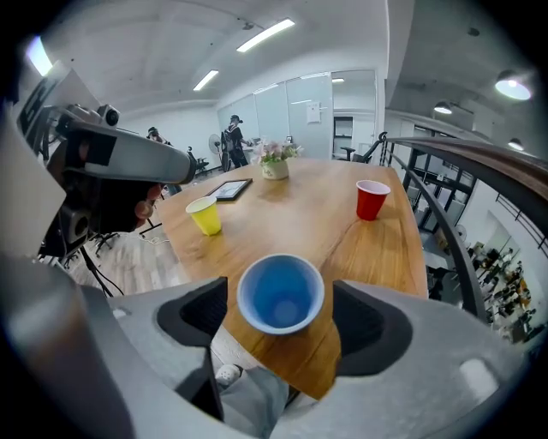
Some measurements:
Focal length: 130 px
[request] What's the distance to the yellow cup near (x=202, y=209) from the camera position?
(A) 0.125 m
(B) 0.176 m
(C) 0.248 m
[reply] (C) 0.248 m
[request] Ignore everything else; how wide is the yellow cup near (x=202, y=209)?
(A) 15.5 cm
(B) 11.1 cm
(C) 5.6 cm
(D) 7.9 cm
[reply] (C) 5.6 cm
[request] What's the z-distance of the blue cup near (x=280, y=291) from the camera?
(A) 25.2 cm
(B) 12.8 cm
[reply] (B) 12.8 cm
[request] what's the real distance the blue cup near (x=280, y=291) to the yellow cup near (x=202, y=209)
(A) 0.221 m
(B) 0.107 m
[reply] (A) 0.221 m
